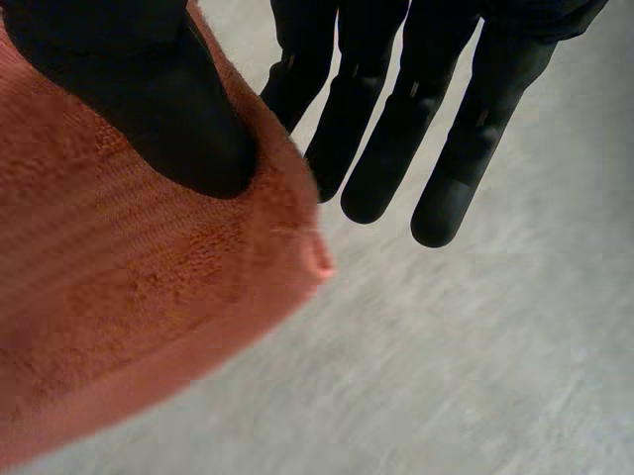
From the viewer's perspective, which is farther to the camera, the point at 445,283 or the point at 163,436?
the point at 445,283

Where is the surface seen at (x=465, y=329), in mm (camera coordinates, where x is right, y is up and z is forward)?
(244, -153, 627)

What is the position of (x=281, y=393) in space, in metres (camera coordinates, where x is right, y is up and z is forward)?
(-0.043, -0.219, 0.535)

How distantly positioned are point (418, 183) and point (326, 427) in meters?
0.39

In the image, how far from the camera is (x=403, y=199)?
1.965 ft

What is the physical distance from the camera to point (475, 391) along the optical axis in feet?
2.07

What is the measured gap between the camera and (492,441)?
63.8 cm

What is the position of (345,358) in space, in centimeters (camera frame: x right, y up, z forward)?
(4.6, -18.0, 56.4)

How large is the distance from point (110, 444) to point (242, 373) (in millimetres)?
174

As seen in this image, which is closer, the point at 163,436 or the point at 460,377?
the point at 163,436

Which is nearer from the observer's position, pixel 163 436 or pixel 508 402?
pixel 163 436

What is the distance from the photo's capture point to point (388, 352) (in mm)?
586

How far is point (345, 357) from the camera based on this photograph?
564 mm

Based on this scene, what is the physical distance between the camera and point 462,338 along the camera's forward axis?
2.053 feet

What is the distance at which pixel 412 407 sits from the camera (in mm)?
597

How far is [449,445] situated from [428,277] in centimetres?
27.1

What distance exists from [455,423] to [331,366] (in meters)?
0.24

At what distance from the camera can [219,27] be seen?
1.815ft

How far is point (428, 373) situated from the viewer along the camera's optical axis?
605mm

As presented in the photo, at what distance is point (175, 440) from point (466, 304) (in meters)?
0.47

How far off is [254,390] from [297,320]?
0.359 ft
